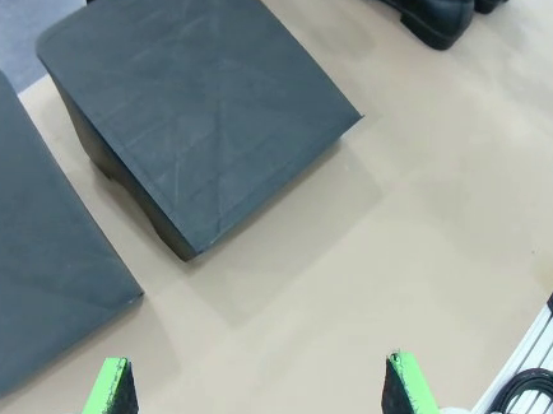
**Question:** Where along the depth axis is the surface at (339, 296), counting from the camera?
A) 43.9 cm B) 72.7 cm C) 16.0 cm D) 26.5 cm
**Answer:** A)

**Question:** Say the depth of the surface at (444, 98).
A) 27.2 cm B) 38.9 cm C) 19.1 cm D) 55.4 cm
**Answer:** D)

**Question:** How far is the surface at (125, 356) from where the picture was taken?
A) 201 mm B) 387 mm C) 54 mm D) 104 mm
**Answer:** B)

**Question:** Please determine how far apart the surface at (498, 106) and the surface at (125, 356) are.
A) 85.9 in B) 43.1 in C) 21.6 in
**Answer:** C)

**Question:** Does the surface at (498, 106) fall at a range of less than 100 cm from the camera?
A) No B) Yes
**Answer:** B)

